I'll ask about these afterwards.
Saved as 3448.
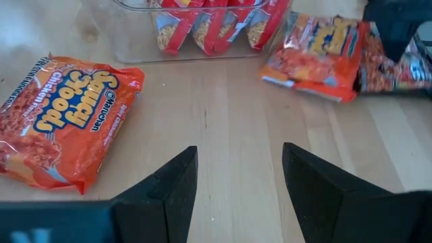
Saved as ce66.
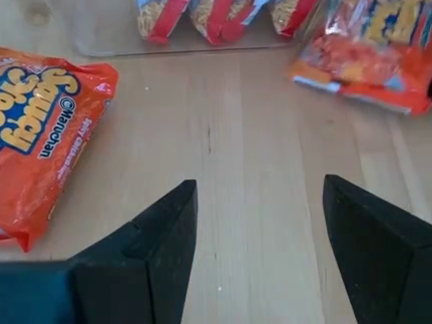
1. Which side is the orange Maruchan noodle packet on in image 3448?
left
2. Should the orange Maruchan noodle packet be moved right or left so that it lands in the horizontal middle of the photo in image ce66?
right
